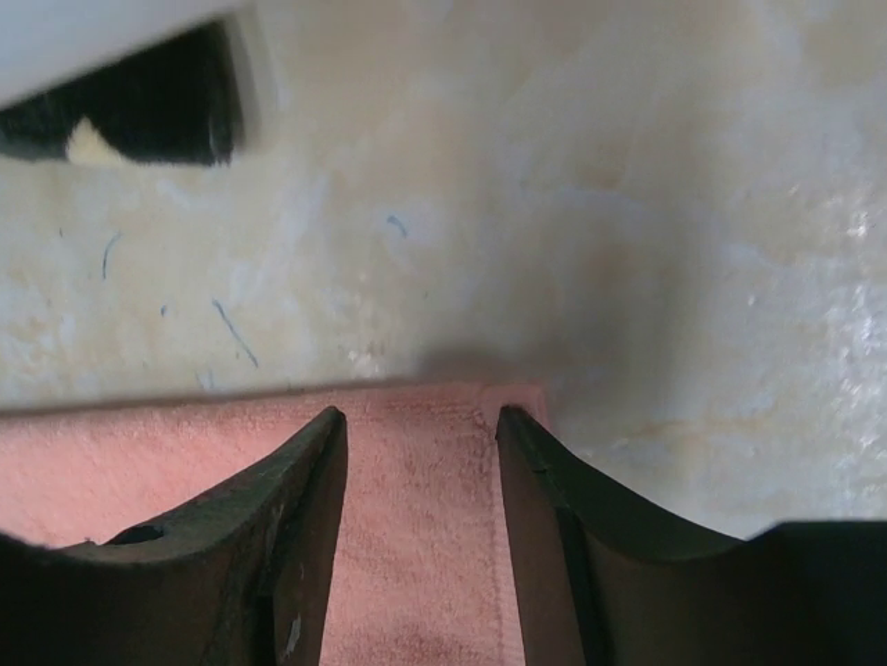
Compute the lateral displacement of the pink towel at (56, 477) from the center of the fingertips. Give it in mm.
152 mm left
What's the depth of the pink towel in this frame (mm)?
239 mm
